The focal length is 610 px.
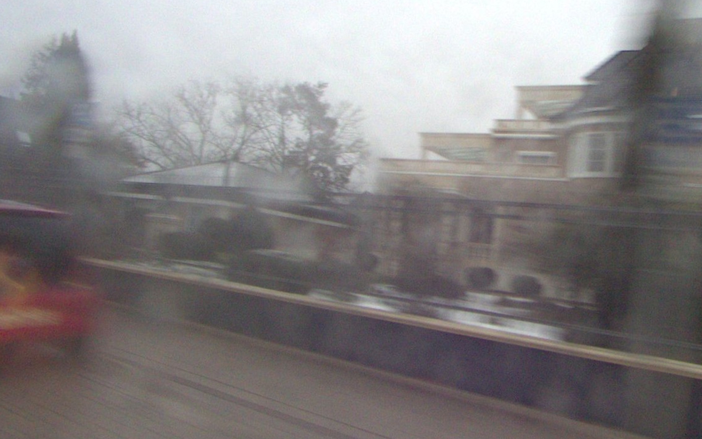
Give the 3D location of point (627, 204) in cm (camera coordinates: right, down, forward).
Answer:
(307, -18, 643)

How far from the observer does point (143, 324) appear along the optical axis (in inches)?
343

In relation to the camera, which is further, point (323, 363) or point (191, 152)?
point (191, 152)

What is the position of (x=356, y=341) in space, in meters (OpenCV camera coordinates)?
(0.08, 1.43, 7.41)

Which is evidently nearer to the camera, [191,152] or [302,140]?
[191,152]

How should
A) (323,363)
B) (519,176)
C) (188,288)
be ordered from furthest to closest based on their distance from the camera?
(519,176)
(188,288)
(323,363)

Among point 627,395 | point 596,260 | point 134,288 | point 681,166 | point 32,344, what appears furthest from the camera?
point 134,288

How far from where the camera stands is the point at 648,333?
629 centimetres

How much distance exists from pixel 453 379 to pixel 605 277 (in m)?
2.07

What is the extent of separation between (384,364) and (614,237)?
3001 mm

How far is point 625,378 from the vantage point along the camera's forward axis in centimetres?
528

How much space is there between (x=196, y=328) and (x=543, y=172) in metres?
21.7

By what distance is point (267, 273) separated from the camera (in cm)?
1054

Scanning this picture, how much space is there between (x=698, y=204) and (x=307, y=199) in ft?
16.2

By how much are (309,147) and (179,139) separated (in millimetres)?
13365

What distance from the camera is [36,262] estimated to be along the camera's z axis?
577cm

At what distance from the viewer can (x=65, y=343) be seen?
19.4ft

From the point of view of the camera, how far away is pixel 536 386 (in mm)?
5866

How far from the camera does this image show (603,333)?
6467 mm

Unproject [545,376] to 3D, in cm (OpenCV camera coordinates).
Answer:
(194, 150, 577)

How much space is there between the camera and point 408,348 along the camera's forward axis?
6.87 m

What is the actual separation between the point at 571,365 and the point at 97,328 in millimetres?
4552

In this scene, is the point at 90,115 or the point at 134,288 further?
the point at 90,115
